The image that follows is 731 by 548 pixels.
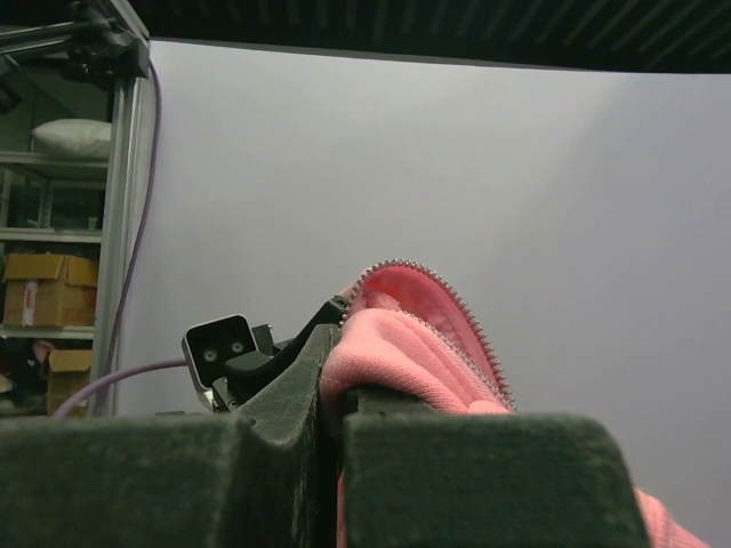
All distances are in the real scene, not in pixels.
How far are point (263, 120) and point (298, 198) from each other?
0.133 meters

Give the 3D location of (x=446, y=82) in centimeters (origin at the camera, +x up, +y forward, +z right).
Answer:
(30.8, 70.6, 12.2)

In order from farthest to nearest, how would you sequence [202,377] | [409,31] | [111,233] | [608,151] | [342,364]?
1. [409,31]
2. [608,151]
3. [111,233]
4. [202,377]
5. [342,364]

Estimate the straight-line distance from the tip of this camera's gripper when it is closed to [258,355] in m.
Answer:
0.116

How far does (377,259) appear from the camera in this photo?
0.677 meters

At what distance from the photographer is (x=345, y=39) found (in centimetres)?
322.8

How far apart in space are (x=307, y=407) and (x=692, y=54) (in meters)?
4.202

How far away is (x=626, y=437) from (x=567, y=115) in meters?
0.512

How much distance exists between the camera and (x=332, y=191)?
681 millimetres

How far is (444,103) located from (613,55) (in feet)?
10.871

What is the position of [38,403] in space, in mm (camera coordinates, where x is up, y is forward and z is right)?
(-535, 1874, -1403)

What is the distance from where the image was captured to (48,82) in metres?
2.522

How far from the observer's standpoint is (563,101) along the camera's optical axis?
0.714 meters

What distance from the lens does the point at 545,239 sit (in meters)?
0.695

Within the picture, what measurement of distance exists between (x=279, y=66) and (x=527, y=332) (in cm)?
56.2

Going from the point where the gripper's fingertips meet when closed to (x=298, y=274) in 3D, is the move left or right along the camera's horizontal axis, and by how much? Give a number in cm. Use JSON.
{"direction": "left", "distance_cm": 9.9}

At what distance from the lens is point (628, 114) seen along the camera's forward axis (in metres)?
0.719

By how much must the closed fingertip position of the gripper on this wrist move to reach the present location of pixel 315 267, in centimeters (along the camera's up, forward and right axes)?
(3.4, 52.2, -7.4)

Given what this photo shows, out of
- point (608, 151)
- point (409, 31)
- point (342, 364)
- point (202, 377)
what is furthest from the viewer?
point (409, 31)

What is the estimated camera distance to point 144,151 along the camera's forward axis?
0.661 meters

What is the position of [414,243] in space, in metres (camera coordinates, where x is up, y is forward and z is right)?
(0.051, 0.682, 0.068)

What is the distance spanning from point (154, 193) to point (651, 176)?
777mm

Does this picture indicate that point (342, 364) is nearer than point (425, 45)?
Yes

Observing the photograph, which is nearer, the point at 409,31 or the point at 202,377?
the point at 202,377

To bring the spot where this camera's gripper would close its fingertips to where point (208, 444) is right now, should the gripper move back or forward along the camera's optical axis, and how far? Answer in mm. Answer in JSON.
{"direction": "back", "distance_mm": 117}

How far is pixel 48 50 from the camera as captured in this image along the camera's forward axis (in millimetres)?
586

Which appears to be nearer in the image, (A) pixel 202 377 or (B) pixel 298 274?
(A) pixel 202 377
